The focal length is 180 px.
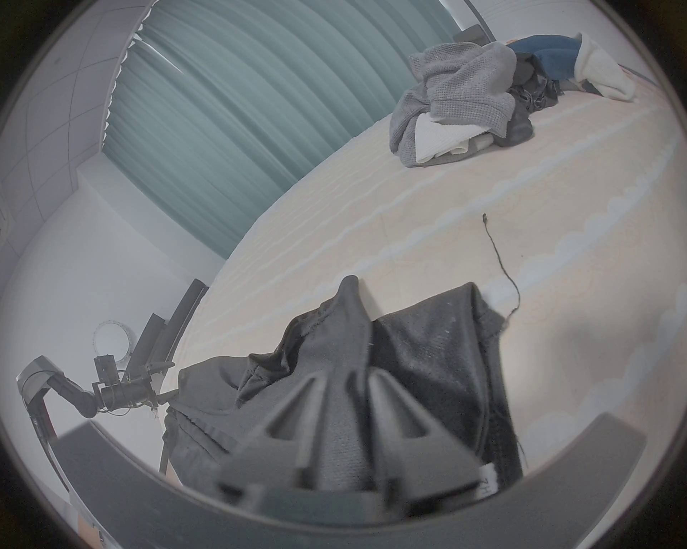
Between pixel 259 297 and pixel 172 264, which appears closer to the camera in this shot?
pixel 259 297

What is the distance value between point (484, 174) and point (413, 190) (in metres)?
0.080

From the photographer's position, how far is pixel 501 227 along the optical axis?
0.338 feet

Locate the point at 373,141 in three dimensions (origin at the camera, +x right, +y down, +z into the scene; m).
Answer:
(0.095, -0.416, 0.500)

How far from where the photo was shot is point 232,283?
0.545 metres

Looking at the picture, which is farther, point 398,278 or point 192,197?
point 192,197

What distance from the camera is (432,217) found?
15.3 centimetres

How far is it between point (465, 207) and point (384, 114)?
4.511 ft

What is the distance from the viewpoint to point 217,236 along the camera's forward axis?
1.994 m

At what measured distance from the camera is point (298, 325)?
165 millimetres

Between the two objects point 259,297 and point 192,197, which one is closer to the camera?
point 259,297

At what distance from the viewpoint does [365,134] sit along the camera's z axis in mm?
724

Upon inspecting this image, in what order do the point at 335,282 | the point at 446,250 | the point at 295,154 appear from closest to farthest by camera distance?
the point at 446,250 → the point at 335,282 → the point at 295,154

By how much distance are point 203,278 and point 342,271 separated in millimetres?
2558

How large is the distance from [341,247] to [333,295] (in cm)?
6.8

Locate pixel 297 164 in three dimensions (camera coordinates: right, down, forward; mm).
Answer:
(-368, -883, 1339)

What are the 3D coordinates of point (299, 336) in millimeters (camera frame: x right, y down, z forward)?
(-40, 57, 164)

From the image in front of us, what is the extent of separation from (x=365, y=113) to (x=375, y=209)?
129.8 cm

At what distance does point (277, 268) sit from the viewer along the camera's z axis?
0.330m

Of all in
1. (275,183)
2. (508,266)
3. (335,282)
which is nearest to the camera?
(508,266)

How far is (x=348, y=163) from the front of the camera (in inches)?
19.84

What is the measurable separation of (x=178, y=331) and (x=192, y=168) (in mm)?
1704

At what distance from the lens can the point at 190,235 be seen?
1.988 m
